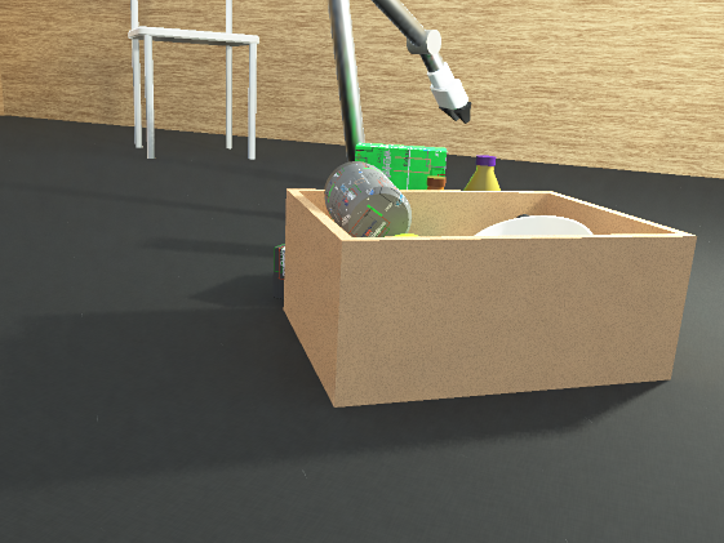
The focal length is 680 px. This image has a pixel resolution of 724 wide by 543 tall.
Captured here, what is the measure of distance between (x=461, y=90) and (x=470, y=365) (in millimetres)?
1075

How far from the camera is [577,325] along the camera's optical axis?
0.733 metres

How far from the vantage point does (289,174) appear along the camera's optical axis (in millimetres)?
2290

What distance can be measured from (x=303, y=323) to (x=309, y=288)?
55 mm

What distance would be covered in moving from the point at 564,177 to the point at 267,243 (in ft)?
5.394

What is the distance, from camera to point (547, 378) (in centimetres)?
74.1

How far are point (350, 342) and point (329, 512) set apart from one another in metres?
0.188

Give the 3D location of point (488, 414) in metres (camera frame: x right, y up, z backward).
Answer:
(0.126, -0.143, -0.681)

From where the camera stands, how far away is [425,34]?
1565mm

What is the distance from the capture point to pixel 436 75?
1.626 metres

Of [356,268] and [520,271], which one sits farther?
[520,271]

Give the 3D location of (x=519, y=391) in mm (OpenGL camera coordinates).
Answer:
(169, -129, -735)

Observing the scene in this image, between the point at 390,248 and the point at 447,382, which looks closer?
the point at 390,248

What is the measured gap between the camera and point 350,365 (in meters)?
0.671

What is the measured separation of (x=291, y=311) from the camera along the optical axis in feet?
2.949

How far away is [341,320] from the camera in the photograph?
25.78 inches

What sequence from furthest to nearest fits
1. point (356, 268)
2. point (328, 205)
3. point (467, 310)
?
point (328, 205), point (467, 310), point (356, 268)
